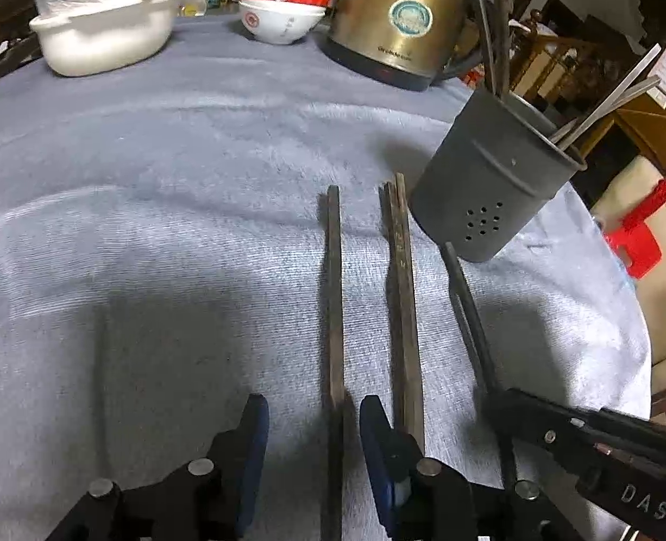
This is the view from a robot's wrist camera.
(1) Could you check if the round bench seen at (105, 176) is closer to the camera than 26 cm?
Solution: Yep
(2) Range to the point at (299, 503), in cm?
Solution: 10.1 cm
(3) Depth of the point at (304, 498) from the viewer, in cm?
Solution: 10.3 cm
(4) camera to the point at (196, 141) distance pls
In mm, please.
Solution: 198 mm
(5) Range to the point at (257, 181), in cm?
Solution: 19.1 cm
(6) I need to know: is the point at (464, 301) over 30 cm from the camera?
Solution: Nope
